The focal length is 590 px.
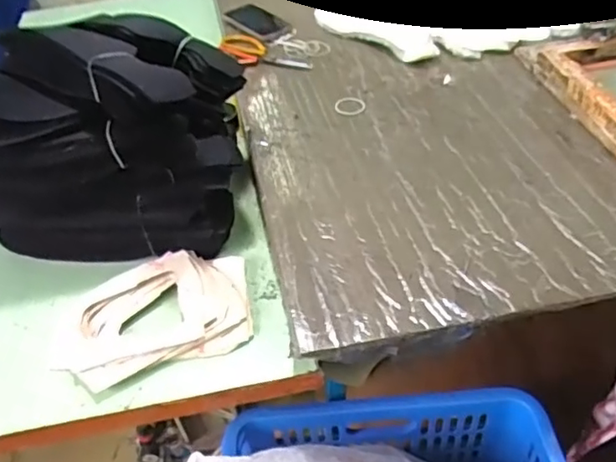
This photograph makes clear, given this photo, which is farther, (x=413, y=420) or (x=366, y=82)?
(x=366, y=82)

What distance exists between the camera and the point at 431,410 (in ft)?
2.63

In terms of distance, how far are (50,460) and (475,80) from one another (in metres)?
1.22

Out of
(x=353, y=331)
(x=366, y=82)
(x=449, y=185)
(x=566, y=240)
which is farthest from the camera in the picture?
(x=366, y=82)

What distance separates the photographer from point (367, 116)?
3.038 ft

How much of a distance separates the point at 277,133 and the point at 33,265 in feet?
1.30

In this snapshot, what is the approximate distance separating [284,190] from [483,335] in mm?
644

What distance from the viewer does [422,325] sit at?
0.64m

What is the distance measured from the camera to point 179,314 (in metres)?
0.71

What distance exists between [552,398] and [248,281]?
80.7cm

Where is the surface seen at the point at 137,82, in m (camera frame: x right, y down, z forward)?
(-0.186, -0.162, 0.636)

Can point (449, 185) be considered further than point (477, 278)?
Yes

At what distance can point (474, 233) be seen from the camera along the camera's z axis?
0.73 m

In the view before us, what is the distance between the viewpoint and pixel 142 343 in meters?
0.69

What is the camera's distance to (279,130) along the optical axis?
2.949ft

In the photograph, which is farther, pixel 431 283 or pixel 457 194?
pixel 457 194

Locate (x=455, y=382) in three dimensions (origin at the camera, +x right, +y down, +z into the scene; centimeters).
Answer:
(30.7, 31.4, 123.9)

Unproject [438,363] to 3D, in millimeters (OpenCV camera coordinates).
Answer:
(271, 276, 1238)

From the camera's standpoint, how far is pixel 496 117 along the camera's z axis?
909 mm

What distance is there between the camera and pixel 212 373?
2.181ft

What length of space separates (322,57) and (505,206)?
465 mm

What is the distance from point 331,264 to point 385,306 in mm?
89

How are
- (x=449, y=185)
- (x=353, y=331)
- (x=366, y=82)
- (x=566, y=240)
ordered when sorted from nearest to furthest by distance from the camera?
(x=353, y=331)
(x=566, y=240)
(x=449, y=185)
(x=366, y=82)
